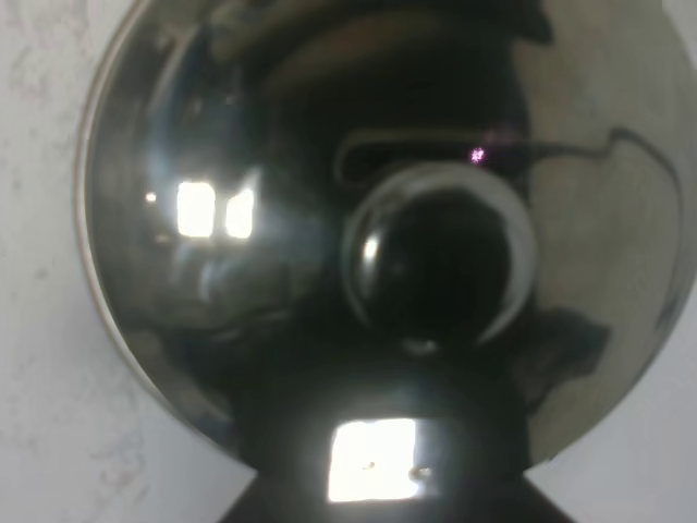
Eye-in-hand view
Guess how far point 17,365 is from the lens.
20.2 centimeters
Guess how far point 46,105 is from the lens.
18.0 centimeters
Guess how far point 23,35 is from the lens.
17.2 centimeters
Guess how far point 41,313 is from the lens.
19.8 centimeters
